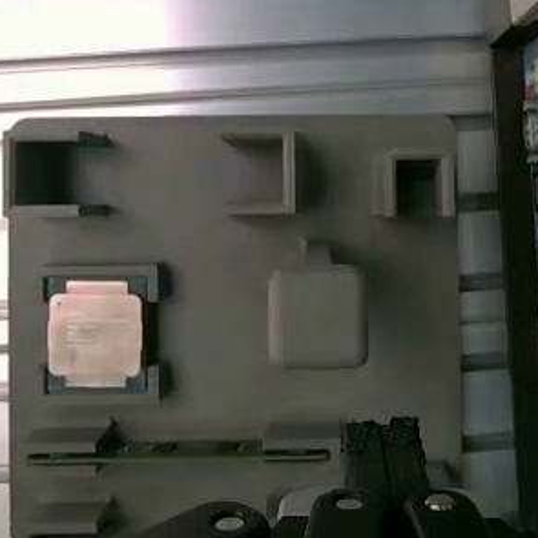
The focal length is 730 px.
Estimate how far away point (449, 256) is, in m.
0.35
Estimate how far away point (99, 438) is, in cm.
33.0
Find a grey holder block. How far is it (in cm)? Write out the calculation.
Position in the image: (414, 179)
Edges: (374, 185), (455, 185)
Size in pixels = 455 − 374 = 81 px
Physical size ≈ 3.6 cm
Depth = focal length × physical size ÷ size in pixels = 730 × 3.6 ÷ 81 = 32.4 cm
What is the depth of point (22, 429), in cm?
34.5
